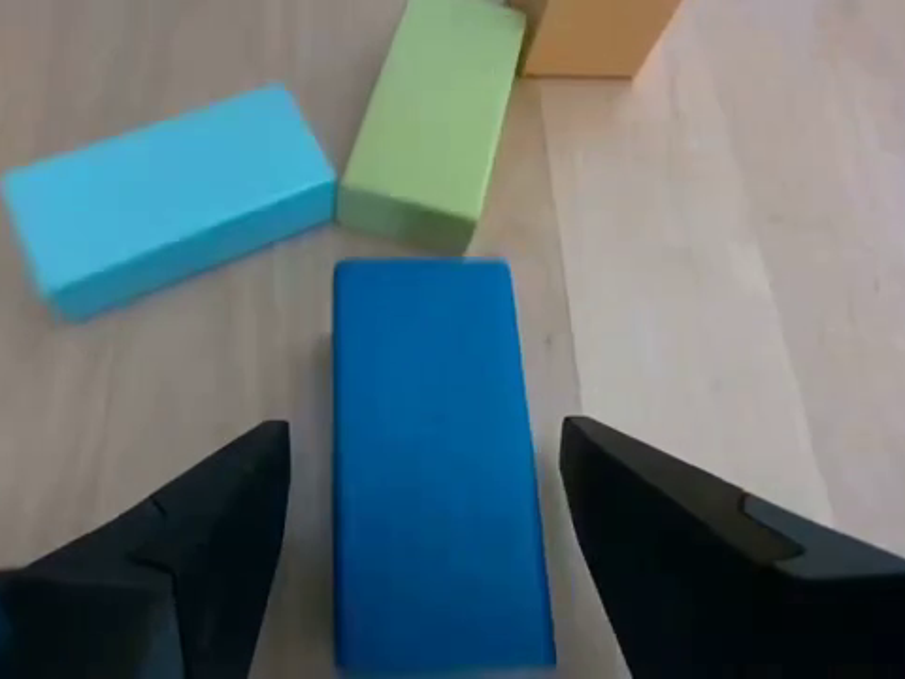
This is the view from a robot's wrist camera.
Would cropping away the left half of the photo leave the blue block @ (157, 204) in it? no
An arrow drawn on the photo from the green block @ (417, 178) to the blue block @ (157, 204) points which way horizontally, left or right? left
